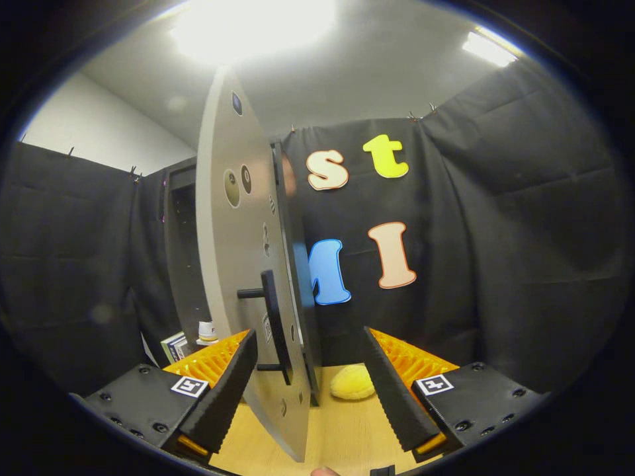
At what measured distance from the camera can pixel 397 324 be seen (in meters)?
0.698

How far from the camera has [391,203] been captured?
2.467 feet

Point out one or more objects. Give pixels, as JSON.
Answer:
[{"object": "bench", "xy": [340, 436]}, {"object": "yellow shoe", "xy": [352, 383]}, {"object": "open cabinet door", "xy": [245, 264]}]

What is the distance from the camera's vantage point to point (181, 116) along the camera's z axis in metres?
1.372

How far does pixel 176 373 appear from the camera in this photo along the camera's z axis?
0.227 ft

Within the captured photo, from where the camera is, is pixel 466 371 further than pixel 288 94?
No

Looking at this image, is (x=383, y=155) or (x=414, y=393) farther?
(x=383, y=155)

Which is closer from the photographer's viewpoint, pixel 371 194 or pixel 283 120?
pixel 371 194

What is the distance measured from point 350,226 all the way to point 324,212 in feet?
0.366

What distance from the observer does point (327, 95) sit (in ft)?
4.460

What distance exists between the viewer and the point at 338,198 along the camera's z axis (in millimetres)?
792

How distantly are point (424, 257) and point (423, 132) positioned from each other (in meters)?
0.593

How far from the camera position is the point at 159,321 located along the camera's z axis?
0.799 metres

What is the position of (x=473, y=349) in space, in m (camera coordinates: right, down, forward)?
(0.631, 0.500, 0.583)

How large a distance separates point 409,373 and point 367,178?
2.596 feet

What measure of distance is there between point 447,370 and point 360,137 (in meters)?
0.925

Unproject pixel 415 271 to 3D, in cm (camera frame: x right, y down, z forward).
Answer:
(35.2, 13.4, 71.1)

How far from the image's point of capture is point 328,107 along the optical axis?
1.360 meters
